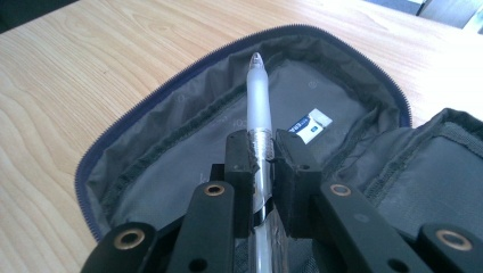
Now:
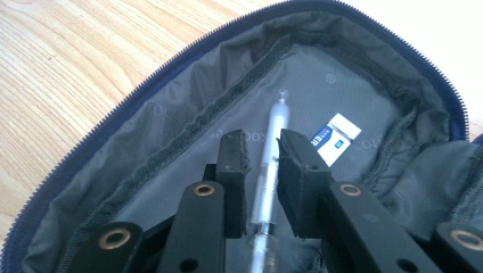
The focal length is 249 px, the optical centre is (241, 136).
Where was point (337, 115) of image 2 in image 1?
[315, 109]
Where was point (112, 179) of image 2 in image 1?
[145, 142]
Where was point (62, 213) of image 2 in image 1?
[111, 157]
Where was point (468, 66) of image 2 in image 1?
[430, 81]
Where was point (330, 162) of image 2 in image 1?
[307, 141]
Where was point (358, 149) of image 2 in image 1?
[330, 134]
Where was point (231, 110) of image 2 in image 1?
[234, 105]
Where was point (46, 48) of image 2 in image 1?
[102, 65]
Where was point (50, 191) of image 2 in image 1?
[107, 140]
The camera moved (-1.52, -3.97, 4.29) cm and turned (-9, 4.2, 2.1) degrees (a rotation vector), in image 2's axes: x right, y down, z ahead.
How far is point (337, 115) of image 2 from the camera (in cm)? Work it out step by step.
In image 1: (315, 109)
Lens distortion: small
With the camera's turn undone = (315, 109) rotated by (9, -4.2, -2.1) degrees = (296, 67)
Parallax in y = 67 − 115 = -48 px
Pixels from centre = 67 − 136 = -69 px
Depth = (focal length × move down − pixels from centre × move ahead) / parallax = (249 × (-3.97) − (-69) × 4.29) / (-48) = (-988.53 − (-296.01)) / (-48) = -692.52 / (-48) = 14.4 cm
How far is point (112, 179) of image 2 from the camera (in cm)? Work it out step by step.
In image 1: (145, 142)
Lens distortion: small
With the camera's turn undone = (145, 142) rotated by (9, -4.2, -2.1) degrees = (122, 106)
Parallax in y = 106 − 179 = -73 px
Pixels from centre = 106 − 136 = -30 px
Depth = (focal length × move down − pixels from centre × move ahead) / parallax = (249 × (-3.97) − (-30) × 4.29) / (-73) = (-988.53 − (-128.7)) / (-73) = -859.83 / (-73) = 11.8 cm
